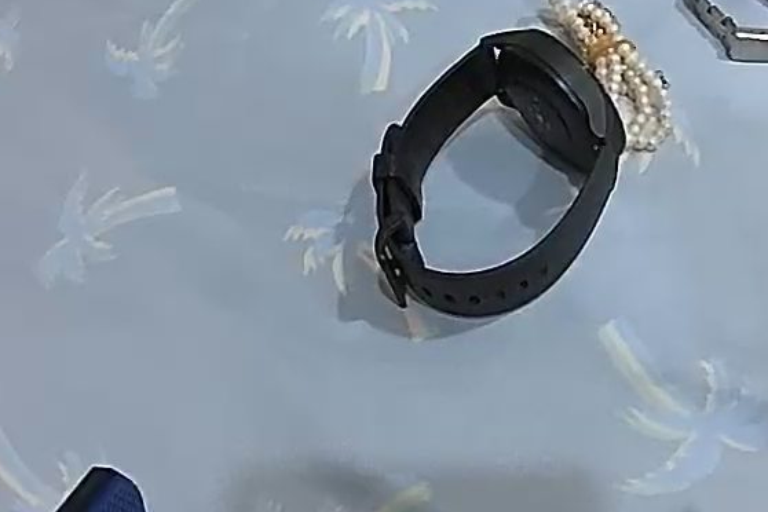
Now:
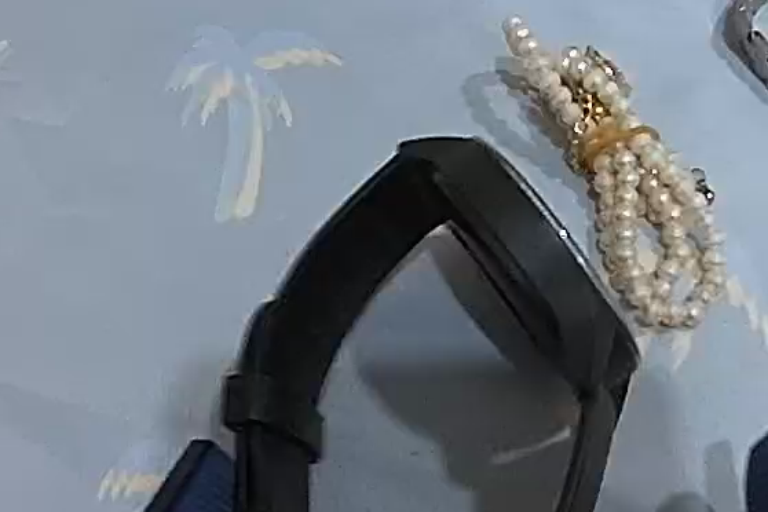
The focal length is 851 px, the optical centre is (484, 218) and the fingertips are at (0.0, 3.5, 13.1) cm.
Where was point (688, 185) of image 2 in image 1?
[652, 74]
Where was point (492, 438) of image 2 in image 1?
[529, 194]
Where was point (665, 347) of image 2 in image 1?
[635, 160]
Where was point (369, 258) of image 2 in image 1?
[456, 105]
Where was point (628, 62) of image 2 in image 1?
[617, 11]
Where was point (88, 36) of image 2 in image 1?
out of view
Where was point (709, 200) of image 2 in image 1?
[664, 83]
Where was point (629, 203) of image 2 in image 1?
[616, 82]
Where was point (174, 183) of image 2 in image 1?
[330, 73]
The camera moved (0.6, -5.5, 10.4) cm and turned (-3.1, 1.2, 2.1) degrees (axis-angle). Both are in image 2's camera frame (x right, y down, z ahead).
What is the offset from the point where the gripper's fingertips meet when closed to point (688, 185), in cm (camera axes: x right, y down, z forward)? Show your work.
Same point in image 1: (652, 74)
Lens distortion: small
With the camera's turn undone = (652, 74) rotated by (3.1, -1.2, -2.1) degrees = (629, 21)
Disparity in y = 21 - 185 = -164 px
Pixels from centre = 21 - 218 = -197 px
Depth = (focal length * move down - pixels from centre * move ahead) / disparity = (851 * (-5.5) - (-197) * 10.4) / (-164) = (-4680.5 - (-2048.8)) / (-164) = -2631.7 / (-164) = 16.0 cm
Right of the camera = (x - centre x) * depth / focal length = (688 - 484) * 16.0 / 851 = 3.8 cm
Down from the camera = (y - centre y) * depth / focal length = (185 - 218) * 16.0 / 851 = -0.6 cm
Offset = (right, down, depth) - fingertips = (3.8, -0.6, 16.0) - (0.0, 3.5, 13.1) = (3.8, -4.1, 2.9) cm
Would closing now pinch that exact spot? no
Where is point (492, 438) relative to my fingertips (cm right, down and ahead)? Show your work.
Same point in image 1: (529, 194)
Lens distortion: small
With the camera's turn undone = (529, 194) rotated by (3.1, -1.2, -2.1) degrees = (509, 147)
Disparity in y = 147 - 438 = -291 px
Pixels from centre = 147 - 218 = -71 px
Depth = (focal length * move down - pixels from centre * move ahead) / disparity = (851 * (-5.5) - (-71) * 10.4) / (-291) = (-4680.5 - (-738.4)) / (-291) = -3942.1 / (-291) = 13.5 cm
Right of the camera = (x - centre x) * depth / focal length = (492 - 484) * 13.5 / 851 = 0.1 cm
Down from the camera = (y - centre y) * depth / focal length = (438 - 218) * 13.5 / 851 = 3.5 cm
Offset = (right, down, depth) - fingertips = (0.1, 3.5, 13.5) - (0.0, 3.5, 13.1) = (0.1, 0.0, 0.4) cm
Would closing now pinch that exact spot? yes
